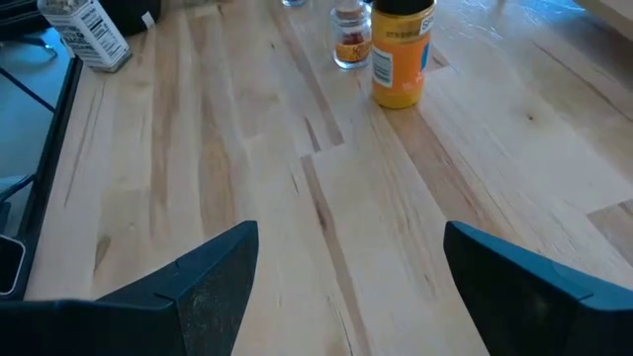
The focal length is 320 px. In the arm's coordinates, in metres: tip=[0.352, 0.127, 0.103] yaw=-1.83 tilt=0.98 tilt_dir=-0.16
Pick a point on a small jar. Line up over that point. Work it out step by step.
Small jar: at (354, 52)
Spot straight below the gripper: (367, 314)
Offset right in the picture ≈ 0.006 m (measured in the arm's xy plane; from this camera angle, the point appears left of the landing spot)
Offset up in the picture ≈ 0.245 m
Picture right, in the arm's axes = (cos(yaw), sin(yaw)) = (cos(-1.83), sin(-1.83)) = (-0.256, -0.967)
Picture up, in the arm's axes = (-sin(yaw), cos(yaw)) = (0.967, -0.256)
Move = offset right * picture right + offset up * picture up = 0.006 * (-0.256, -0.967) + 0.245 * (0.967, -0.256) = (0.235, -0.069) m
Goal = tip + move = (0.352, 0.127) + (0.235, -0.069) = (0.587, 0.058) m
Length of the move = sqrt(0.235^2 + (-0.069)^2) = 0.245 m
Lined up to begin with (within 0.02 m)? 0.245 >= 0.02, so no
